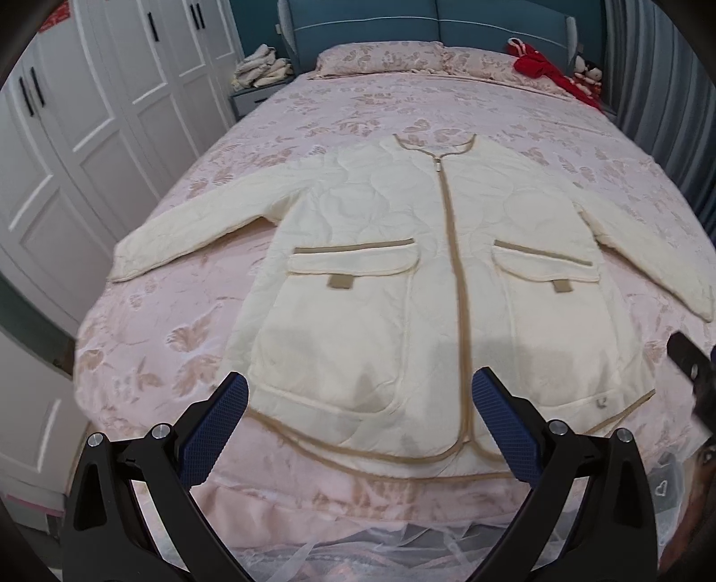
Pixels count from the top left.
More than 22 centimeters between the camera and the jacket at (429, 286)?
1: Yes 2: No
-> 1
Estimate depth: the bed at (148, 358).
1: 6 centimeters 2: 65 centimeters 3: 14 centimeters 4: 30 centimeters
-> 4
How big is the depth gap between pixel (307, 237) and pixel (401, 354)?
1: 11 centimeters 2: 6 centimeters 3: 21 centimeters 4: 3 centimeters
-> 1
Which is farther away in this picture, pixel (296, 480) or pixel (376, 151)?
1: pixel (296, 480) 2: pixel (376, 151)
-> 2
